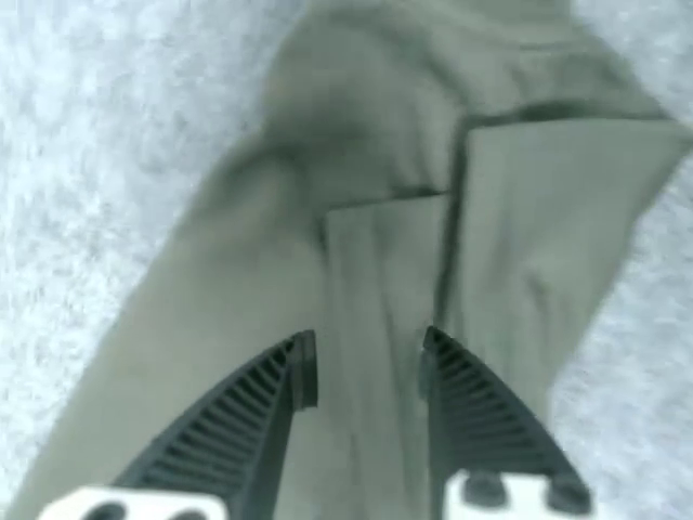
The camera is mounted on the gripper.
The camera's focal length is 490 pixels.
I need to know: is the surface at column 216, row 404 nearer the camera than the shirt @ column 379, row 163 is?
yep
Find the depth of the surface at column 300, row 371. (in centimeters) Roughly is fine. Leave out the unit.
12
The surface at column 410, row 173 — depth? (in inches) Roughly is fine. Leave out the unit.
7
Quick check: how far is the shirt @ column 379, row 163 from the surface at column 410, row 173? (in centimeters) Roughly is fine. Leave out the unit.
1
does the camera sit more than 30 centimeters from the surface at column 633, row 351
nope
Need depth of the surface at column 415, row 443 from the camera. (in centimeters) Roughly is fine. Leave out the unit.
19
